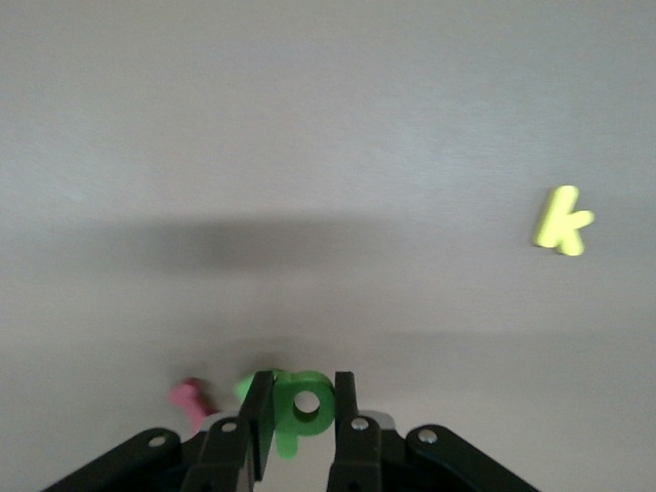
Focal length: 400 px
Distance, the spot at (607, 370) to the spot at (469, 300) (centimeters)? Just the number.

8.7

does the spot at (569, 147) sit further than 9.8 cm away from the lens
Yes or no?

yes

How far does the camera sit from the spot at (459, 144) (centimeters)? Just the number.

20.8

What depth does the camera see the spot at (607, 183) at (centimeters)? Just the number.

20.8

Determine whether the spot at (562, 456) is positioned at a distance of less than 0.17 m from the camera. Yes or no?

no

